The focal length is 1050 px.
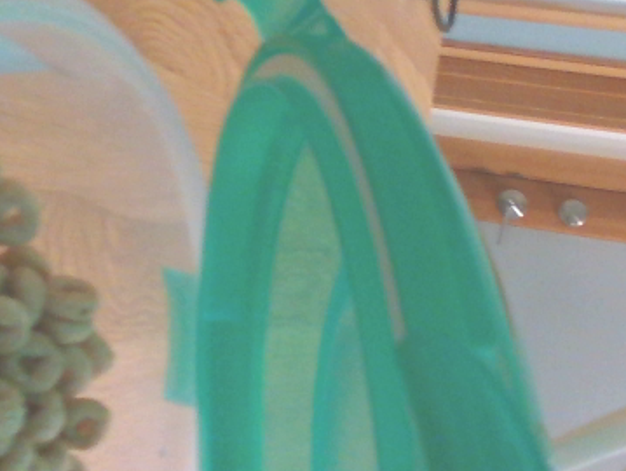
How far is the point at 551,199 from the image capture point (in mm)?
2516

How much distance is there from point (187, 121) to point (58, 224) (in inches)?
4.24

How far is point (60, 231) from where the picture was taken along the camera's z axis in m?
0.353

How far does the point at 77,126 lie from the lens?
0.358 metres

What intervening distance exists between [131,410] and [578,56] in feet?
6.112

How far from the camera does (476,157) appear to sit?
2.551 meters

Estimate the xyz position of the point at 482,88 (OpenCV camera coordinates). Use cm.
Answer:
(36.8, -32.1, 231.0)

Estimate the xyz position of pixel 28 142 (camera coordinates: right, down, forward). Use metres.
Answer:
(-0.087, -0.029, 0.331)

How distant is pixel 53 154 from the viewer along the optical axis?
34.5 cm

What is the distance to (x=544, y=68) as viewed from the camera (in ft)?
7.402

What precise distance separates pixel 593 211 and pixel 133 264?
2.191 metres

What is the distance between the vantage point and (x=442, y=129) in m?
2.475

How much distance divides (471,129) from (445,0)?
146.3cm

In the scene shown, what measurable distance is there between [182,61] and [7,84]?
125 millimetres

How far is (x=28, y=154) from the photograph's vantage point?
332mm

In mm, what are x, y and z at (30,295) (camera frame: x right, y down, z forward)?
(-60, 13, 227)

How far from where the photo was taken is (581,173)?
246.3cm
